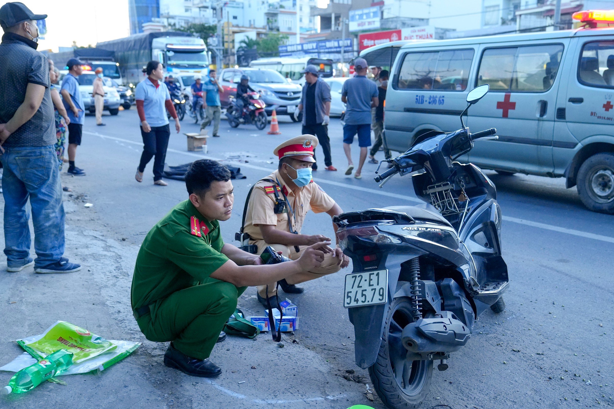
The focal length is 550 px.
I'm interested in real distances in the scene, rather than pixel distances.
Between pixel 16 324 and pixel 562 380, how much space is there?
10.5 ft

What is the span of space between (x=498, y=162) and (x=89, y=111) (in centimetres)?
2002

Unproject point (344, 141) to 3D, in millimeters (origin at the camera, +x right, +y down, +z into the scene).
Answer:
(648, -1079, 9431)

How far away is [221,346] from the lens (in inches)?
129

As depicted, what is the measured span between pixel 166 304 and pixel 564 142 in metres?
5.61

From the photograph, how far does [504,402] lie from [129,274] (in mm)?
3045

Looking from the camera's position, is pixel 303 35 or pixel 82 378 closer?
pixel 82 378

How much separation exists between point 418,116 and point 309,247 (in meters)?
6.22

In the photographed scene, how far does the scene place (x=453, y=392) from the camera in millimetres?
2876

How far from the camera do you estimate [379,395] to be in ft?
8.42

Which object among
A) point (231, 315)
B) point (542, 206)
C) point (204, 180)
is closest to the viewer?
point (204, 180)

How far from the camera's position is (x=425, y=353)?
8.53 ft

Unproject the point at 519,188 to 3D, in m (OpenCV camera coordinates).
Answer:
(3.08, -0.23, 7.96)

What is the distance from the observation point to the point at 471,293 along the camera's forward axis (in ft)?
9.94

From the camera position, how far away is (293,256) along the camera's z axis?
154 inches

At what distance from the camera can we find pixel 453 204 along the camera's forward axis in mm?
3808

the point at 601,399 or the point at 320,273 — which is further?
the point at 320,273

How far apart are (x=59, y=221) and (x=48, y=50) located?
5786cm

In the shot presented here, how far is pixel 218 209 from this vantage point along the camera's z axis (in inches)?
108

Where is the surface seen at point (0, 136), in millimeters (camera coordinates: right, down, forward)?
(-2197, -490, 3958)

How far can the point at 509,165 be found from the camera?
24.1 feet

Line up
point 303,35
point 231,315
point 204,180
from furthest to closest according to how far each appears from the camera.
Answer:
1. point 303,35
2. point 231,315
3. point 204,180

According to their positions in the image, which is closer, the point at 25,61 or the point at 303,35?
the point at 25,61
